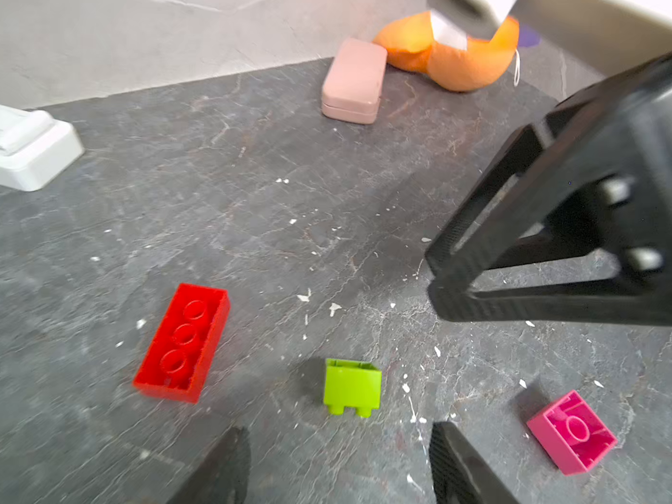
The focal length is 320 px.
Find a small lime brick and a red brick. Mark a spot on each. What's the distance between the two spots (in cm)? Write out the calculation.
Small lime brick: pixel (352, 386), depth ≈ 18.5 cm
Red brick: pixel (182, 344), depth ≈ 19.4 cm
Gap in the image plane ≈ 10.4 cm
Depth gap = 19.4 - 18.5 = 0.9 cm
Total distance = √(gap in the image plane² + depth gap²) = √(10.4² + 0.9²) = 10.4 cm
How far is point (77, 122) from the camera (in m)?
0.333
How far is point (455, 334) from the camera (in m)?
0.243
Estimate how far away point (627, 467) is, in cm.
20.3
